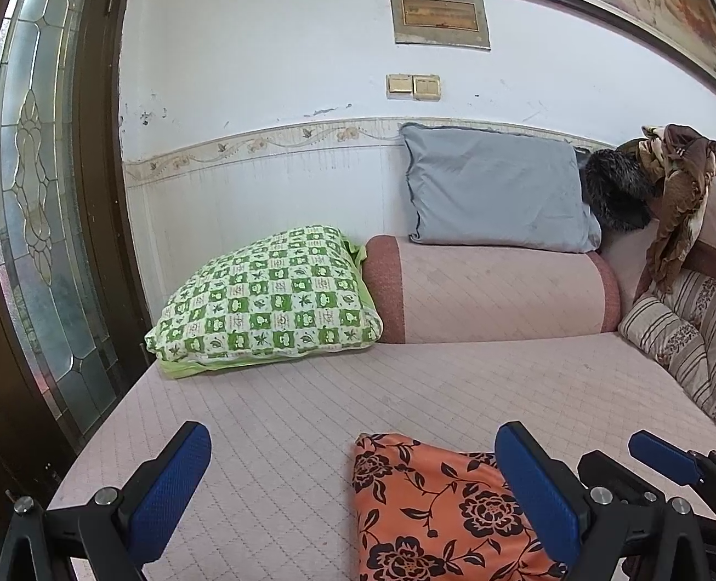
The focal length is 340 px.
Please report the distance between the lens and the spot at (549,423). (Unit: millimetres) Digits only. 517
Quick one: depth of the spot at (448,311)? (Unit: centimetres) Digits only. 85.4
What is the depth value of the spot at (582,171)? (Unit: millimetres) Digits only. 939
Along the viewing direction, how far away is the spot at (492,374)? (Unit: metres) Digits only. 0.681
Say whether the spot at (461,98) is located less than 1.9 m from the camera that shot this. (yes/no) yes
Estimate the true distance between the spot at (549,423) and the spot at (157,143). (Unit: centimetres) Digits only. 146.7
